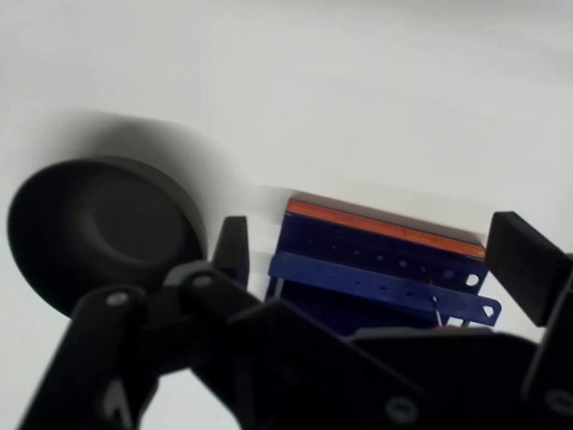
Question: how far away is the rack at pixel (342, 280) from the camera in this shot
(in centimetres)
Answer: Looks like 37.7 cm.

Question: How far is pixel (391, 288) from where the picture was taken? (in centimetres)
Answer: Roughly 37.6 cm.

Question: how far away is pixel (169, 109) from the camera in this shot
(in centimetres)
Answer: Looks like 40.3 cm.

